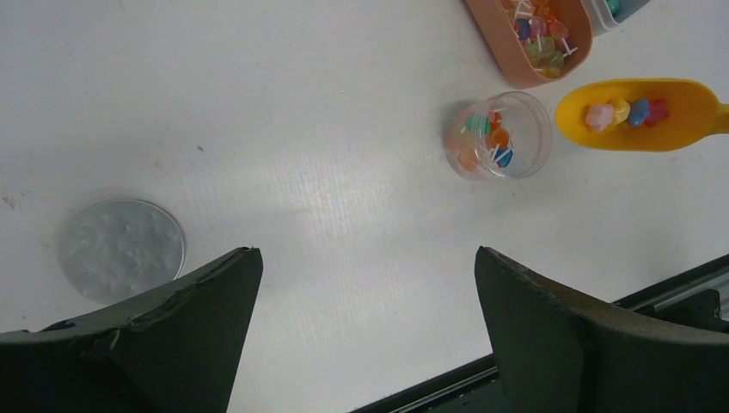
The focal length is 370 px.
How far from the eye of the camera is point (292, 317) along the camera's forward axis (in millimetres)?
343

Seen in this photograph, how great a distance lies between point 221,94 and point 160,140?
6.2 centimetres

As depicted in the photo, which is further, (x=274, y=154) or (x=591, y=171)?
(x=591, y=171)

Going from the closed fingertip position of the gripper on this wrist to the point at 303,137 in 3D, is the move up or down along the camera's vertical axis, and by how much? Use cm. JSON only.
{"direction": "up", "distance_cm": 8.5}

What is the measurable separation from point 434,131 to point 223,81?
8.13 inches

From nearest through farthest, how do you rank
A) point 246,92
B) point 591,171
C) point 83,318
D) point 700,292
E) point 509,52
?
point 83,318 < point 246,92 < point 509,52 < point 591,171 < point 700,292

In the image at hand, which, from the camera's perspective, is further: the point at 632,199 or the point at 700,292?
the point at 700,292

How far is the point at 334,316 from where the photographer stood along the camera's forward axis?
1.173 ft

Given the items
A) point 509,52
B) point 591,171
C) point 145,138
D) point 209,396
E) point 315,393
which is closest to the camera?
point 209,396

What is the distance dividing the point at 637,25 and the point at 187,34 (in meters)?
0.543

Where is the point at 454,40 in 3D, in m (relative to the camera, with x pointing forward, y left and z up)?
(0.390, -0.088, 0.178)

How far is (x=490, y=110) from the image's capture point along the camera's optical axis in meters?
0.362

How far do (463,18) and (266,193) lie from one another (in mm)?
275

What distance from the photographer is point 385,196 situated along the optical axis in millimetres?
370

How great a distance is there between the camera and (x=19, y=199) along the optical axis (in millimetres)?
270

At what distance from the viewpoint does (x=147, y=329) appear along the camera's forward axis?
0.246ft

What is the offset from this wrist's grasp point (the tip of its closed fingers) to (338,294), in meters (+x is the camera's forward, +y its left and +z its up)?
(0.209, 0.029, -0.062)

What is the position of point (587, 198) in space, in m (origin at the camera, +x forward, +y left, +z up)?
(0.466, -0.273, 0.015)

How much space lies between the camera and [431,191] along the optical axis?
388 mm

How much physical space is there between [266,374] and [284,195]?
0.535 ft

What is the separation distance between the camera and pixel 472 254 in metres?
0.409

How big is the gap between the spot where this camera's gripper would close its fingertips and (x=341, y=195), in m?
0.210

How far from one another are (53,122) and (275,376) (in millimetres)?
272

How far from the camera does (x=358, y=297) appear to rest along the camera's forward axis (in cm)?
36.5

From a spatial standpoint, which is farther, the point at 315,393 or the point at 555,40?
the point at 555,40

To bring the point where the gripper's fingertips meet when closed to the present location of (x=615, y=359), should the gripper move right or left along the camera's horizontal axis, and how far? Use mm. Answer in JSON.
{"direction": "right", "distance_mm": 44}

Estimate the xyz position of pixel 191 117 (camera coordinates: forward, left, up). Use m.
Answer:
(0.307, 0.149, 0.077)
